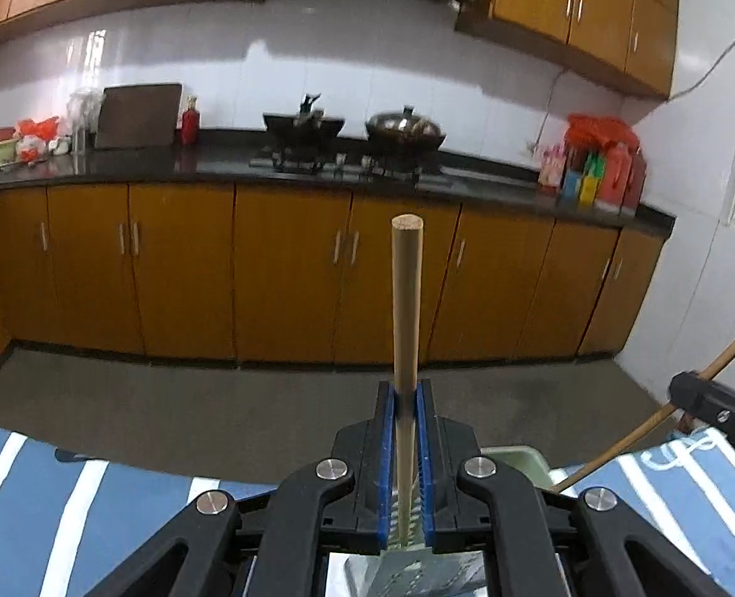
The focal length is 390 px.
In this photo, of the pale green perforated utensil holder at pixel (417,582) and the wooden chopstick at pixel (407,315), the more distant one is the pale green perforated utensil holder.
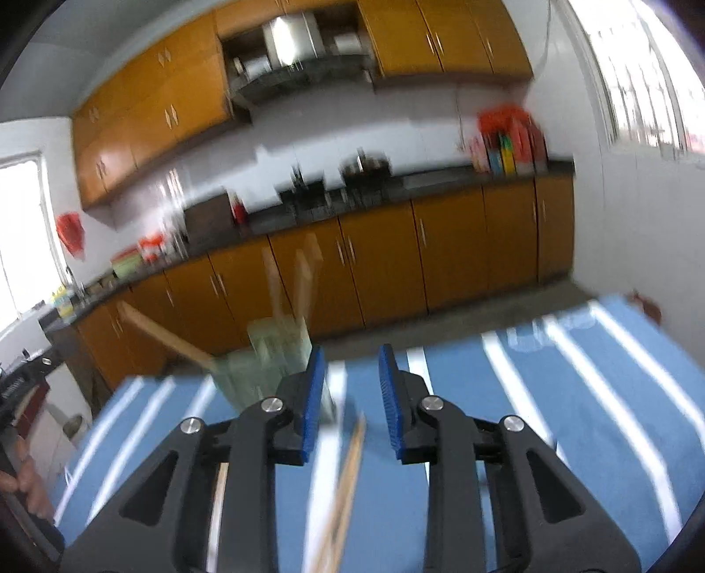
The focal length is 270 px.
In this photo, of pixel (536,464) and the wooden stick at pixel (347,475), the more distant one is the wooden stick at pixel (347,475).
